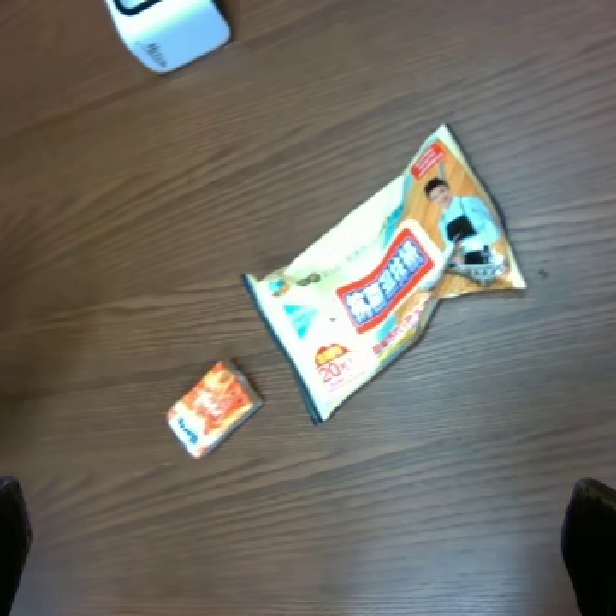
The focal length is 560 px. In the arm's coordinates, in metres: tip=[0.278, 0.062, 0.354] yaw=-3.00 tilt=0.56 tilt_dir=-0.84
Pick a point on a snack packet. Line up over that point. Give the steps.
Snack packet: at (418, 250)
Where the gripper would land: (448, 365)
Gap right in the image ≈ -0.018 m
Gap up in the image ≈ 0.085 m
Image right, in the arm's axes = (cos(yaw), sin(yaw)) = (cos(-3.00), sin(-3.00)) = (-0.990, -0.141)
Image up, in the arm's axes = (-sin(yaw), cos(yaw)) = (0.141, -0.990)
Move = gap right × image right + gap up × image up = -0.018 × (-0.990, -0.141) + 0.085 × (0.141, -0.990) = (0.030, -0.082) m
New position = tip + move = (0.278, 0.062) + (0.030, -0.082) = (0.308, -0.020) m
Length of the move = √(0.030² + (-0.082)²) = 0.087 m
Already lined up (within 0.02 m)? 0.087 ≥ 0.02, so no
